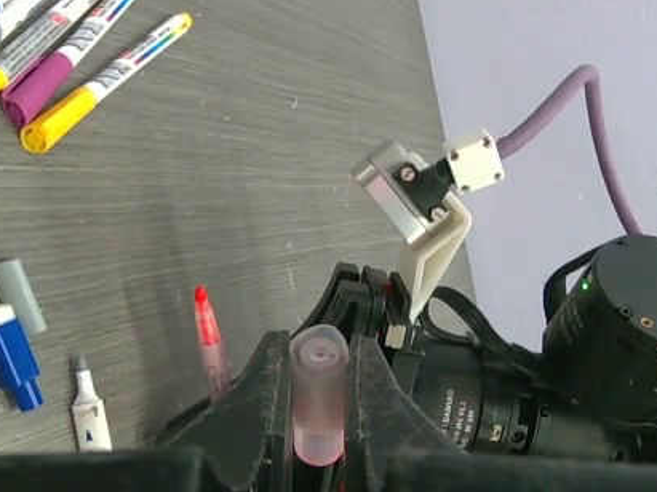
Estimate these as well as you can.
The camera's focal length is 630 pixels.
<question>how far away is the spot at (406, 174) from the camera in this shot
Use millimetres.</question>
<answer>about 249 millimetres</answer>
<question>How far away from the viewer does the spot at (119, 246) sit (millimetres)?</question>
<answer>about 296 millimetres</answer>
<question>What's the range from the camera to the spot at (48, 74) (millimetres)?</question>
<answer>about 269 millimetres</answer>
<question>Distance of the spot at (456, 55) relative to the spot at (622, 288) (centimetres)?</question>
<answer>about 62.5 centimetres</answer>
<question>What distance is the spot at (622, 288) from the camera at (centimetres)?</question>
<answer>about 21.8 centimetres</answer>
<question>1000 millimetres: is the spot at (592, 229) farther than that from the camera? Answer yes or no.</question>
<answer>no</answer>
